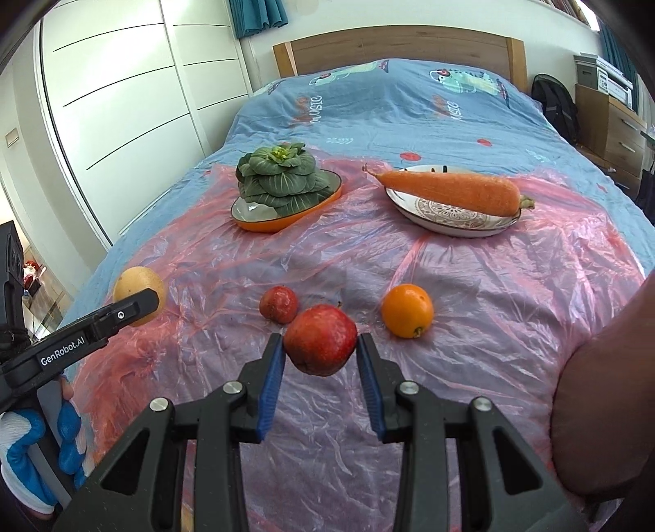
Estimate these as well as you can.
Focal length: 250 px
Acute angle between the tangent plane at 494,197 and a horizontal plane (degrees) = 57
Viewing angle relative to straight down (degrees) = 47
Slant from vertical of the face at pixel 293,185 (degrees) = 37
